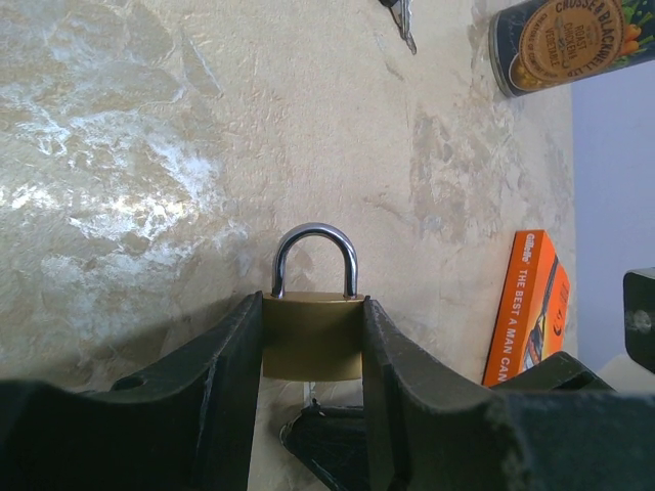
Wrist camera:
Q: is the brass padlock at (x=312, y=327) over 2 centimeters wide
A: yes
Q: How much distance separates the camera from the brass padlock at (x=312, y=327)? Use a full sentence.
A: Looking through the camera, the brass padlock at (x=312, y=327) is about 13.8 centimeters away.
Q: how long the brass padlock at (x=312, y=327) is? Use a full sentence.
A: Tip to tip, the brass padlock at (x=312, y=327) measures about 5.7 centimeters.
